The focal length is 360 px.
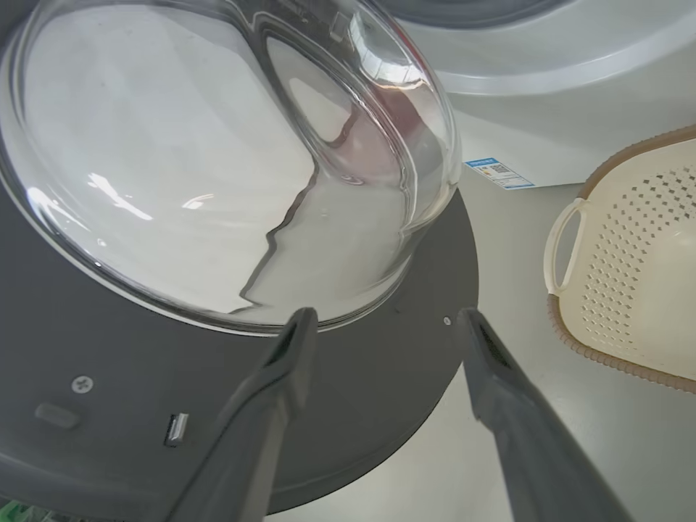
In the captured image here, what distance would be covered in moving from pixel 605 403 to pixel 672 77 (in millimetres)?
372

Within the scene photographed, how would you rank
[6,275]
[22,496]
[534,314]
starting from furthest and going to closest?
[534,314], [6,275], [22,496]

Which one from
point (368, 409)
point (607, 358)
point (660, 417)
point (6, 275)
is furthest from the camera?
point (660, 417)

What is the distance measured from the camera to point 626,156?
360mm

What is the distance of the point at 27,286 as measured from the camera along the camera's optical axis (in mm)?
165

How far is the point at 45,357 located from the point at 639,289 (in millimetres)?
559

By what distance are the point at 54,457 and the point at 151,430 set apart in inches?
1.35

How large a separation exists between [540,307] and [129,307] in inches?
21.87

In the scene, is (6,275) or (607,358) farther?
(607,358)

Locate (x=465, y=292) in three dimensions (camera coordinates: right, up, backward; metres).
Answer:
(0.109, -0.030, -0.322)

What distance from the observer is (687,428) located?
34.3cm

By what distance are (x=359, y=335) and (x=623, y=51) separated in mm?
339

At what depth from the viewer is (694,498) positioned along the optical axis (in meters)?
0.317

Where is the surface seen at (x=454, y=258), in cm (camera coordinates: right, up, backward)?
(10.1, 0.2, -33.0)

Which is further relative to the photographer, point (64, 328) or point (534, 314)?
point (534, 314)

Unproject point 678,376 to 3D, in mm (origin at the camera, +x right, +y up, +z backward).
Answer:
(269, -95, -264)

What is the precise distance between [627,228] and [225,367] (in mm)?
470

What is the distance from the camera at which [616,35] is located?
281 millimetres

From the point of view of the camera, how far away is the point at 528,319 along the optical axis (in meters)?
0.559

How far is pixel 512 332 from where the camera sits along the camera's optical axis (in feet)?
1.896

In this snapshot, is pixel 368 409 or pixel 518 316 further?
pixel 518 316

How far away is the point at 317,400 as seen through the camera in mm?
210

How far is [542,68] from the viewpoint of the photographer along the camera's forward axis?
353 mm
